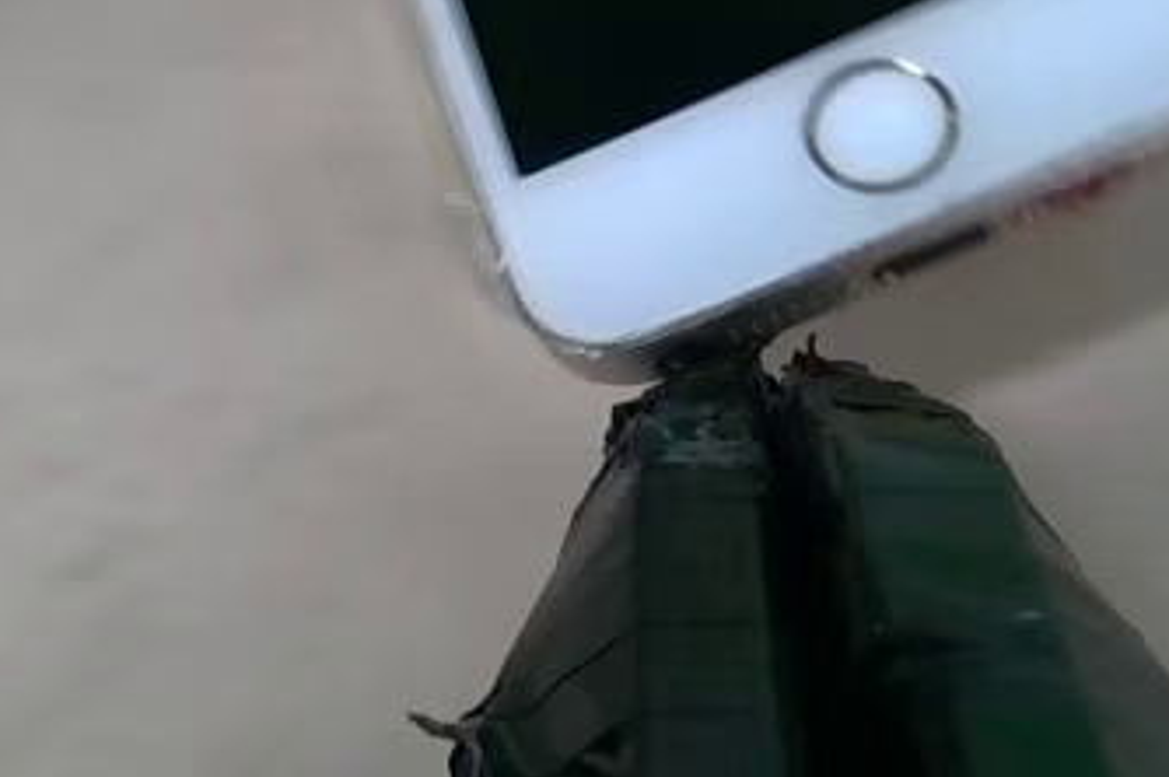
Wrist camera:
If this photo were rotated a quarter turn clockwise, which part would the white smartphone end up in, top or bottom? bottom
Which way should the camera pan to bring the white smartphone to the middle of the frame: right or left? right
Panning which way, left or right, would be sensible if you want the round home button @ [876, 124] centred in the shot? right
